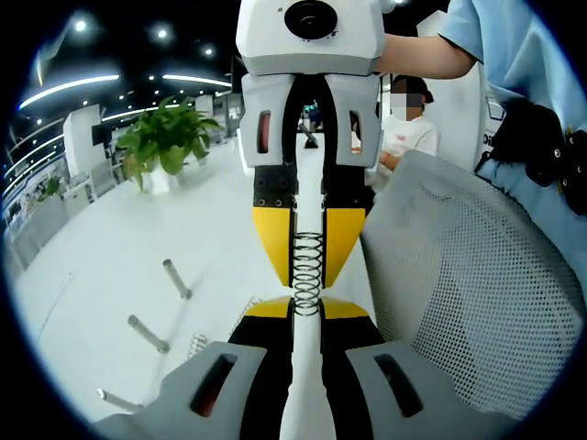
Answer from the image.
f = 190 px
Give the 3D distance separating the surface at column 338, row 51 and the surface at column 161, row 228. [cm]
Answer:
Roughly 43.5cm
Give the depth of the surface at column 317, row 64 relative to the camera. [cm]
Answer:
Roughly 8.1cm
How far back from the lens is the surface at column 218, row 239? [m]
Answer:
Roughly 0.309m
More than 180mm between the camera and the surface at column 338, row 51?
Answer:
Nope
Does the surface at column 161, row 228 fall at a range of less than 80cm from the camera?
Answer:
Yep
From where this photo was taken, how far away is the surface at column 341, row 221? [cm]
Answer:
Roughly 9.9cm
